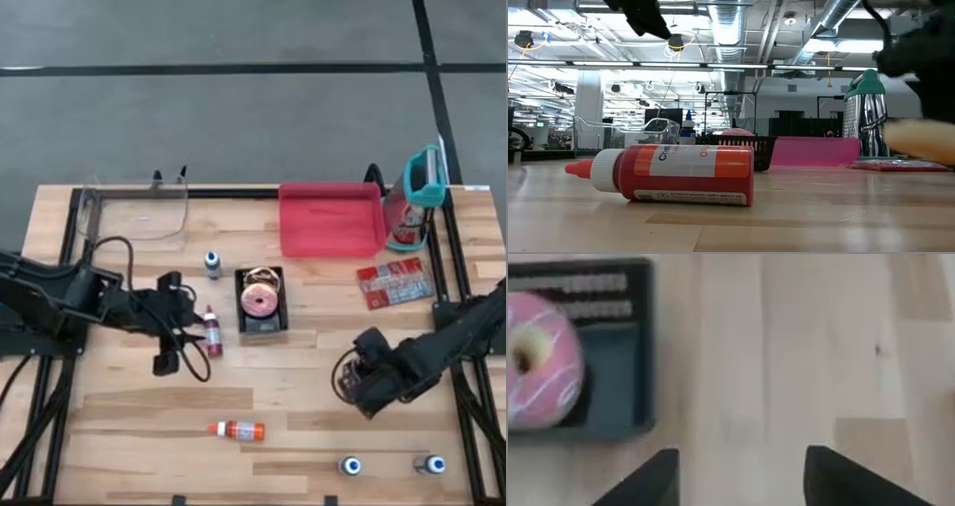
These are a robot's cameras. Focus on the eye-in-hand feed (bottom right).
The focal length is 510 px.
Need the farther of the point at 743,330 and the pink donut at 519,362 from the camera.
the point at 743,330
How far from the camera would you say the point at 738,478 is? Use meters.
around 0.309m
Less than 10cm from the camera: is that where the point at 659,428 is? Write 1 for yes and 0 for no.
0
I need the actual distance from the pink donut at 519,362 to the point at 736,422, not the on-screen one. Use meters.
around 0.136m
